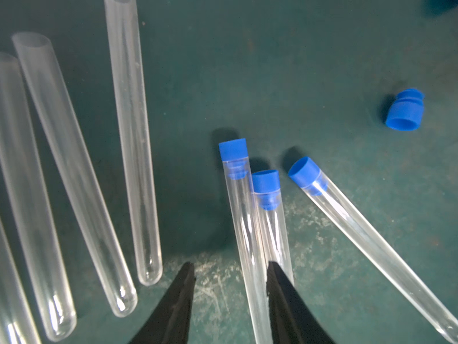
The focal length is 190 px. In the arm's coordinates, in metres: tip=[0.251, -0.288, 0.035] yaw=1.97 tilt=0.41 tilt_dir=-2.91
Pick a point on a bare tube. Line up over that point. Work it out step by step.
Bare tube: at (30, 195)
Where the gripper would land: (228, 253)
Gap right in the image: about -0.111 m
Gap up in the image: about 0.037 m
Image right, in the arm's axes = (cos(yaw), sin(yaw)) = (cos(1.97), sin(1.97)) = (-0.389, 0.921)
Image up, in the arm's axes = (-sin(yaw), cos(yaw)) = (-0.921, -0.389)
Move = gap right * image right + gap up * image up = -0.111 * (-0.389, 0.921) + 0.037 * (-0.921, -0.389) = (0.009, -0.117) m
New position = tip + move = (0.251, -0.288) + (0.009, -0.117) = (0.260, -0.405) m
Distance to move = sqrt(0.009^2 + (-0.117)^2) = 0.117 m
Lined up already (within 0.02 m)? 0.117 >= 0.02, so no
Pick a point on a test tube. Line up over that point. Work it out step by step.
Test tube: at (306, 174)
Where the gripper would land: (228, 253)
Gap right in the image: about 0.044 m
Gap up in the image: about 0.047 m
Image right, in the arm's axes = (cos(yaw), sin(yaw)) = (cos(1.97), sin(1.97)) = (-0.389, 0.921)
Image up, in the arm's axes = (-sin(yaw), cos(yaw)) = (-0.921, -0.389)
Move = gap right * image right + gap up * image up = 0.044 * (-0.389, 0.921) + 0.047 * (-0.921, -0.389) = (-0.060, 0.022) m
New position = tip + move = (0.251, -0.288) + (-0.060, 0.022) = (0.191, -0.266) m
Distance to move = sqrt((-0.060)^2 + 0.022^2) = 0.064 m
Lined up already (within 0.02 m)? 0.064 >= 0.02, so no
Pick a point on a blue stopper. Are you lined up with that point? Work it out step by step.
Blue stopper: at (406, 109)
Where the gripper would land: (228, 253)
Gap right in the image: about 0.101 m
Gap up in the image: about 0.080 m
Image right, in the arm's axes = (cos(yaw), sin(yaw)) = (cos(1.97), sin(1.97)) = (-0.389, 0.921)
Image up, in the arm's axes = (-sin(yaw), cos(yaw)) = (-0.921, -0.389)
Move = gap right * image right + gap up * image up = 0.101 * (-0.389, 0.921) + 0.080 * (-0.921, -0.389) = (-0.113, 0.062) m
New position = tip + move = (0.251, -0.288) + (-0.113, 0.062) = (0.138, -0.226) m
Distance to move = sqrt((-0.113)^2 + 0.062^2) = 0.129 m
Lined up (within 0.02 m)? 0.129 >= 0.02, so no
